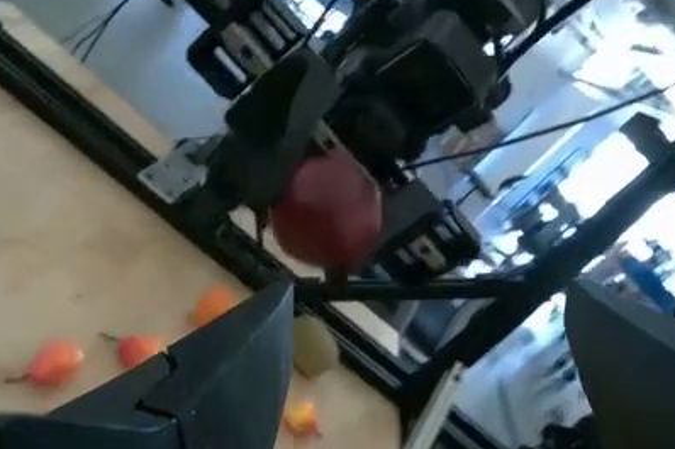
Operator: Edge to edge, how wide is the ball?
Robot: Probably around 0.047 meters.
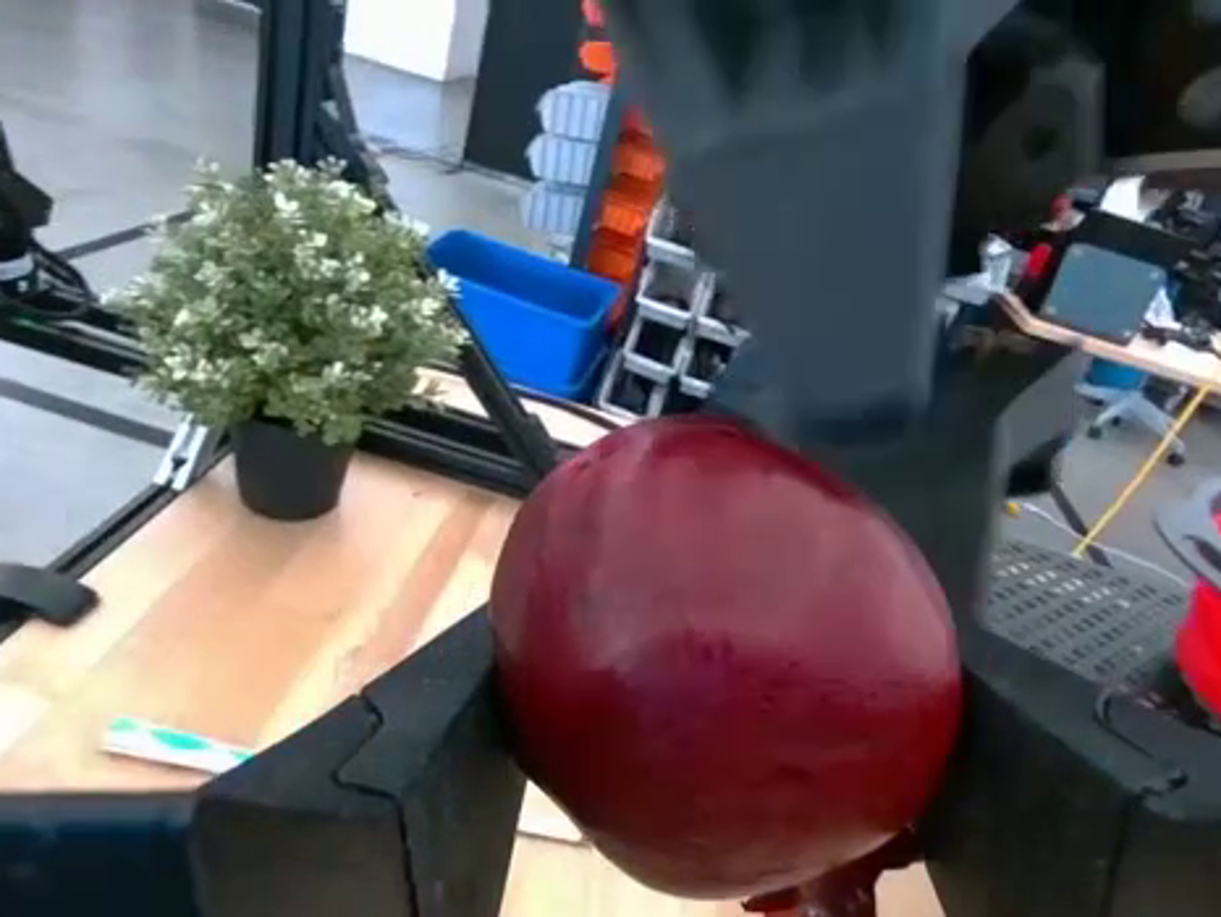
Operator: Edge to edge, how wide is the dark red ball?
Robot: Probably around 0.046 meters.
